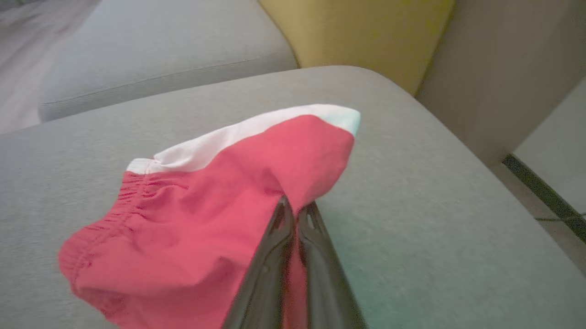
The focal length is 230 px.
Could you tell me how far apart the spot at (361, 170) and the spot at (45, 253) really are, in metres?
0.285 m

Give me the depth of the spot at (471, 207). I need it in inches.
8.1 in

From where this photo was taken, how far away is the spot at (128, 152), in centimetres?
24.1 cm

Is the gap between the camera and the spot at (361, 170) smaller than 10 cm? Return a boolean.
false

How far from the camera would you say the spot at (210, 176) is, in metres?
0.131 m

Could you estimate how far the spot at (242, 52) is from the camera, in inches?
18.4 in

